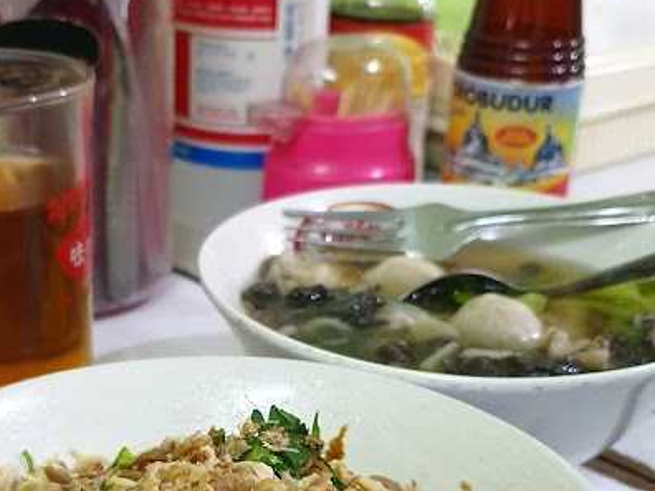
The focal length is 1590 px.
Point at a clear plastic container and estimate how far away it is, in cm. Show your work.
Position in the image: (339, 118)
Edges: (275, 197), (396, 47)
Apparent size = sqrt((396 - 275)^2 + (197 - 47)^2) = 193 px
Actual size: about 8.2 cm
Distance = focal length * actual size / apparent size = 1590 * 8.2 / 193 = 67.6 cm
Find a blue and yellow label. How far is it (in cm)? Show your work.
Position in the image: (511, 133)
Edges: (447, 131), (574, 136)
Apparent size = sqrt((574 - 447)^2 + (136 - 131)^2) = 127 px
Actual size: about 5.4 cm
Distance = focal length * actual size / apparent size = 1590 * 5.4 / 127 = 67.6 cm
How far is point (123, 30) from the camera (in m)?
0.617
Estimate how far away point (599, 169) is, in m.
0.865
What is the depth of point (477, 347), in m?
0.562
